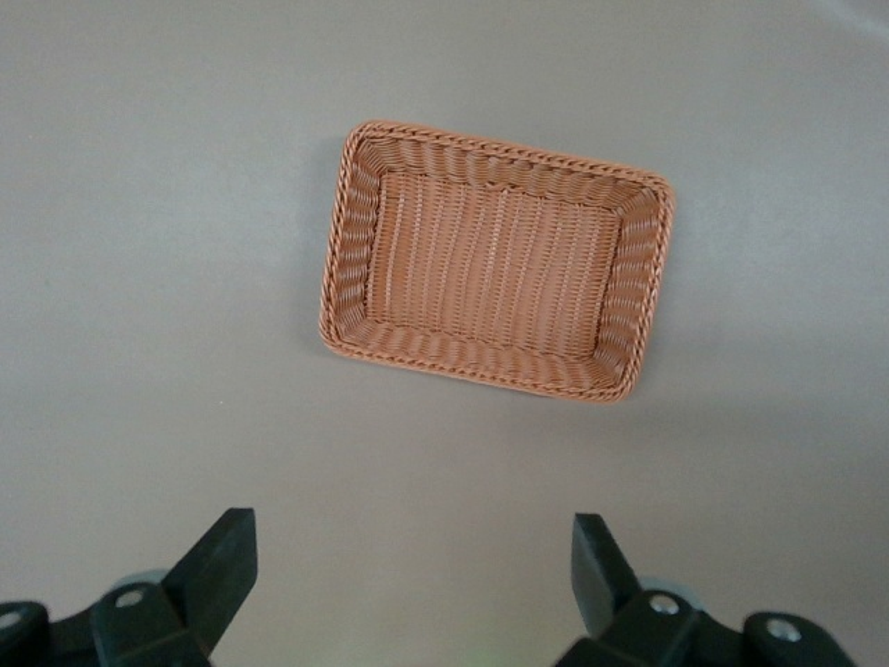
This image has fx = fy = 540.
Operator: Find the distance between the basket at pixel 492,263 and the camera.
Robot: ~61.9 cm
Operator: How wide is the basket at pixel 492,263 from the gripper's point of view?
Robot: ~34.4 cm
